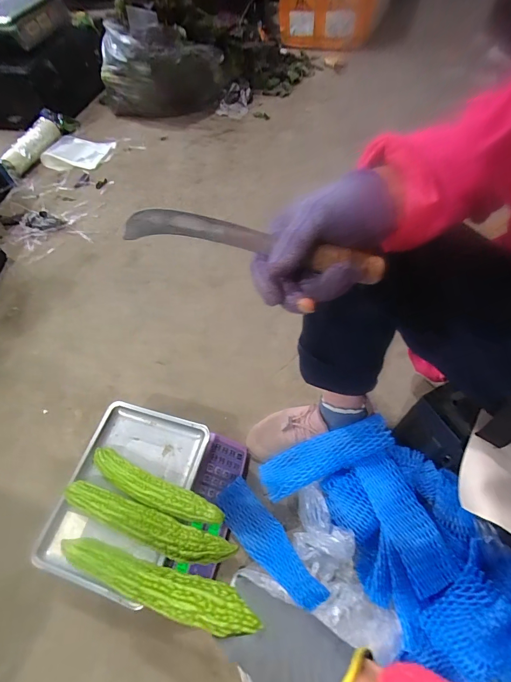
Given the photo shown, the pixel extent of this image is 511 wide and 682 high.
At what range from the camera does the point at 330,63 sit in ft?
5.828

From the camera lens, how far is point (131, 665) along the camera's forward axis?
1.691 feet

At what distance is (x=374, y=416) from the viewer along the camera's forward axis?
58.7cm

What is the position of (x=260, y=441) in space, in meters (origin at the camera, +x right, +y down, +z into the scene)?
(0.009, 0.194, 0.649)

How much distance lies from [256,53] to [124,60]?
0.894m

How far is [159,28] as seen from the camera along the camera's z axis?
1081 millimetres

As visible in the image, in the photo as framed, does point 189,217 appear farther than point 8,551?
No

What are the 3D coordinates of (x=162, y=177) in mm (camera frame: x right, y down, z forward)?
(-349, -614, 1255)

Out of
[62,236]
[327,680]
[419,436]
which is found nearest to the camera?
[327,680]

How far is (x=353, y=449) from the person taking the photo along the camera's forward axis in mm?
559

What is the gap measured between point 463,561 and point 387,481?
0.454 feet

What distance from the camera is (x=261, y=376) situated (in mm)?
757

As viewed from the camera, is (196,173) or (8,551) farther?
(196,173)

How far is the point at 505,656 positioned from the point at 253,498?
372 millimetres

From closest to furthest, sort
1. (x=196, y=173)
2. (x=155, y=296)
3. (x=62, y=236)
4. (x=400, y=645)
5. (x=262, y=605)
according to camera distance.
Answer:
(x=262, y=605) → (x=400, y=645) → (x=155, y=296) → (x=62, y=236) → (x=196, y=173)

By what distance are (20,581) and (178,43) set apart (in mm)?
1614

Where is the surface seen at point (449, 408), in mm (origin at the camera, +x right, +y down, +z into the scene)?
(276, 96, 476)

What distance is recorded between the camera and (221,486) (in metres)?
0.601

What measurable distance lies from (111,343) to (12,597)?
0.508 metres

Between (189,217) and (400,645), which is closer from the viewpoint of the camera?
(189,217)

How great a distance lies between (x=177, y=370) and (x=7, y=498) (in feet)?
1.342

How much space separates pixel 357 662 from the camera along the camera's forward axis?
0.290m

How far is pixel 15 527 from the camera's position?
0.634 metres
